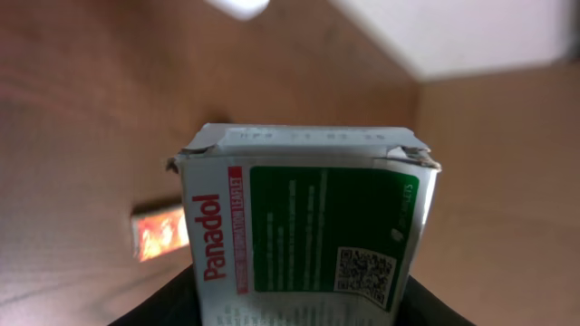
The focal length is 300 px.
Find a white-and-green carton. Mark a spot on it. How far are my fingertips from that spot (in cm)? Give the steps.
Where the fingertips would meet: pixel (289, 267), depth ≈ 9.5 cm
White-and-green carton: pixel (306, 196), depth ≈ 6.1 cm
Ahead = object depth - fingertip depth = 6.1 - 9.5 = -3.4 cm
Right of the fingertips ≈ 0.4 cm
Down from the fingertips ≈ -2.7 cm
Straight-line distance = √(ahead² + right² + down²) = √((-3.4)² + 0.4² + (-2.7)²) = 4.4 cm
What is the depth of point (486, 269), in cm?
82.4
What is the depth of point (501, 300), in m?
0.796
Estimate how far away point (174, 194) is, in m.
0.407
